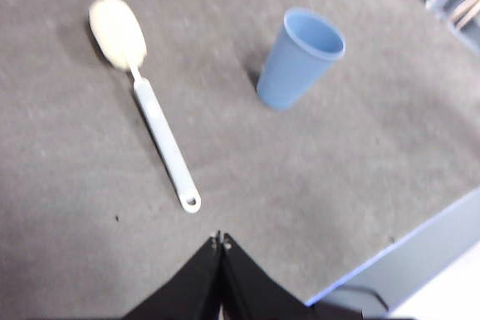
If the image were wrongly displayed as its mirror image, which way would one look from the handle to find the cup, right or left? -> left
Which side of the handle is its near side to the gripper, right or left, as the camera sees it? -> right
